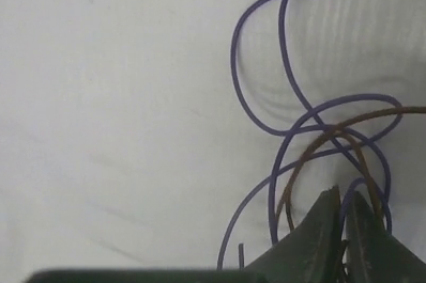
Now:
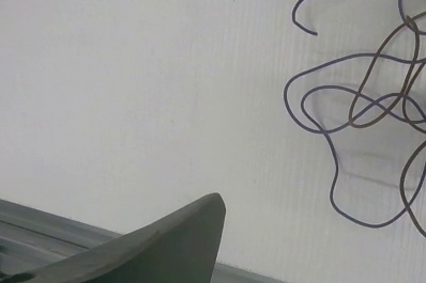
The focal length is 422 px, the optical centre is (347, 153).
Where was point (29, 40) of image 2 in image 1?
out of view
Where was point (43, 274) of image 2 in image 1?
on the gripper
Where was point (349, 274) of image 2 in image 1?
out of view
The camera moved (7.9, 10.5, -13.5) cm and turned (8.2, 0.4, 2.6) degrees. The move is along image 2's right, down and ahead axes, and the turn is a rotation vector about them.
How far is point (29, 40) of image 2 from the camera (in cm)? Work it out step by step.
Same point in image 1: out of view, so can't triangulate
Depth by eye ≈ 35.0 cm
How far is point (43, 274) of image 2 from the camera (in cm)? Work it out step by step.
Same point in image 1: it moves with the camera, so can't triangulate
Depth by eye ≈ 7.8 cm
